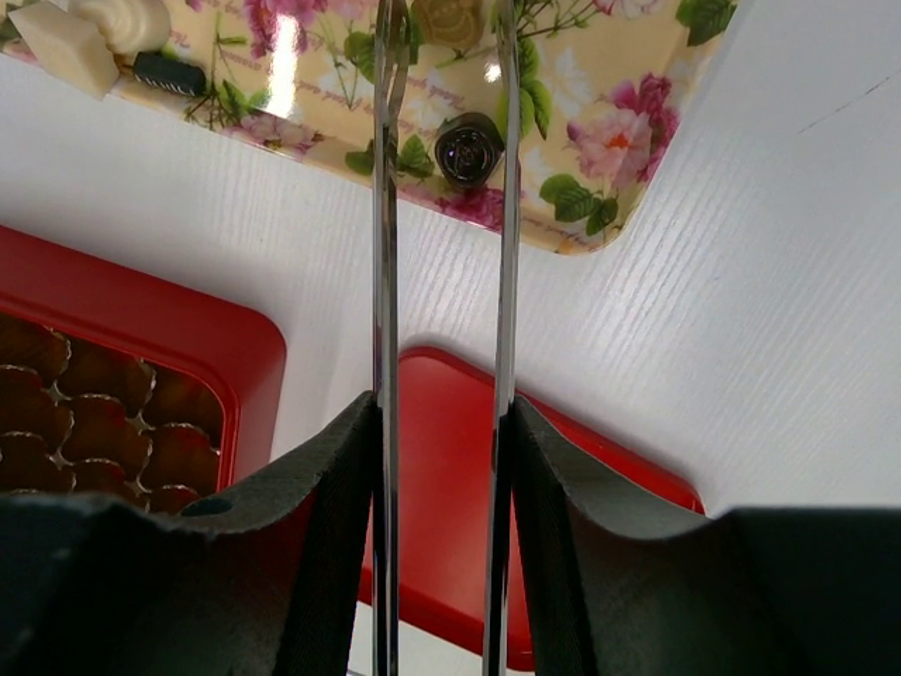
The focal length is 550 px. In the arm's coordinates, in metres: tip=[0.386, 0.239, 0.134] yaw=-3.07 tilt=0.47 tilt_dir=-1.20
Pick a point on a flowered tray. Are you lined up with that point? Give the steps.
Flowered tray: at (611, 69)
Spot straight below the gripper: (483, 276)
Offset right in the picture ≈ 0.046 m
Offset up in the picture ≈ 0.086 m
Picture right, in the arm's axes = (cos(yaw), sin(yaw)) = (cos(-3.07), sin(-3.07)) = (-0.997, -0.072)
Picture up, in the arm's axes = (-sin(yaw), cos(yaw)) = (0.072, -0.997)
Move = offset right * picture right + offset up * picture up = 0.046 * (-0.997, -0.072) + 0.086 * (0.072, -0.997) = (-0.040, -0.089) m
Target = tip + move = (0.386, 0.239) + (-0.040, -0.089) = (0.346, 0.150) m
Distance to move = sqrt((-0.040)^2 + (-0.089)^2) = 0.098 m
Lined up (within 0.02 m)? 0.098 >= 0.02, so no
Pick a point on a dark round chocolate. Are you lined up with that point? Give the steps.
Dark round chocolate: at (470, 147)
Spot straight below the gripper: (483, 276)
Offset right in the picture ≈ -0.005 m
Offset up in the picture ≈ 0.057 m
Picture right, in the arm's axes = (cos(yaw), sin(yaw)) = (cos(-3.07), sin(-3.07)) = (-0.997, -0.072)
Picture up, in the arm's axes = (-sin(yaw), cos(yaw)) = (0.072, -0.997)
Move = offset right * picture right + offset up * picture up = -0.005 * (-0.997, -0.072) + 0.057 * (0.072, -0.997) = (0.009, -0.056) m
Target = tip + move = (0.386, 0.239) + (0.009, -0.056) = (0.395, 0.183) m
Distance to move = sqrt(0.009^2 + (-0.056)^2) = 0.057 m
Lined up (within 0.02 m)? 0.057 >= 0.02, so no
